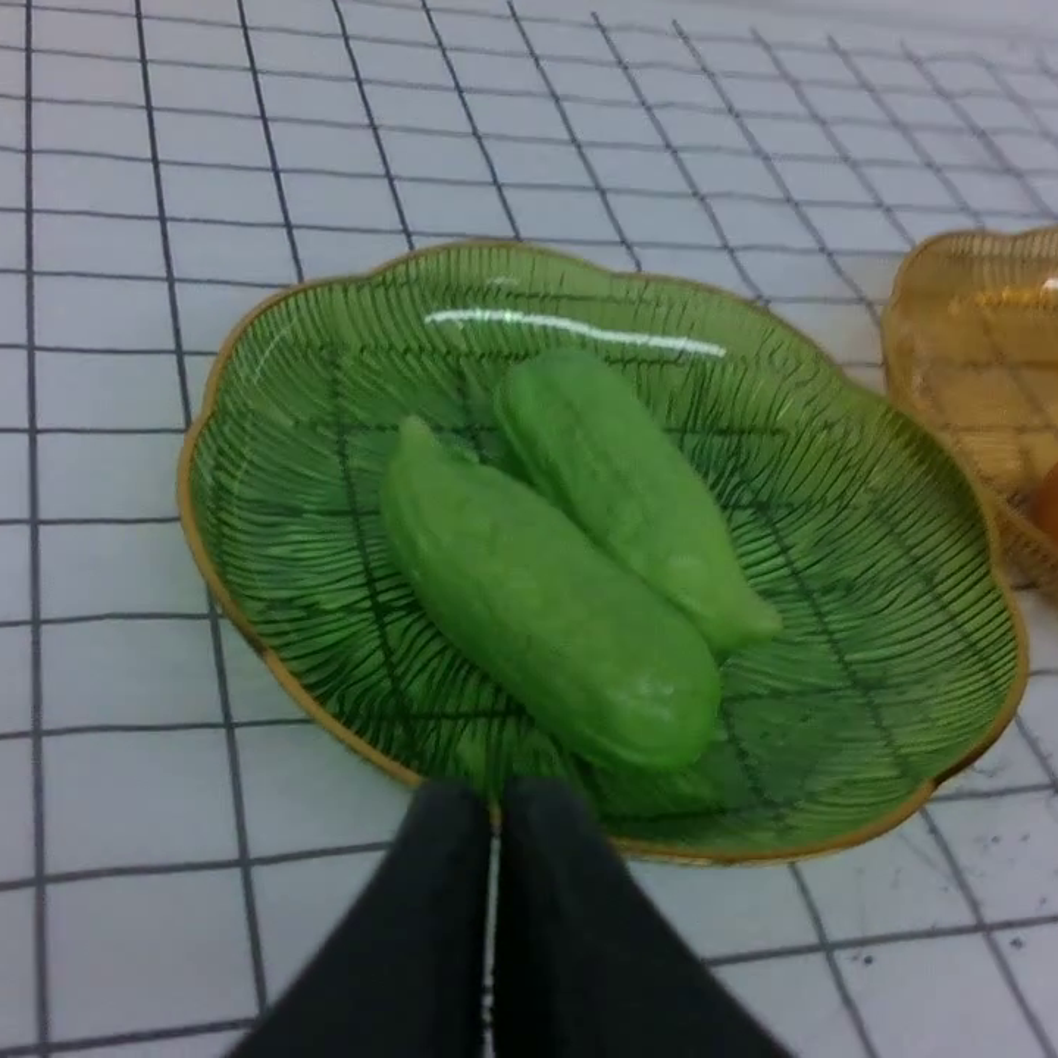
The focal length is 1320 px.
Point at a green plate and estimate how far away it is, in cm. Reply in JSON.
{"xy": [867, 707], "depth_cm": 39.2}
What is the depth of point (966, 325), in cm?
53.6
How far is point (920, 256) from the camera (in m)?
0.524
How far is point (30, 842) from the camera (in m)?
0.319
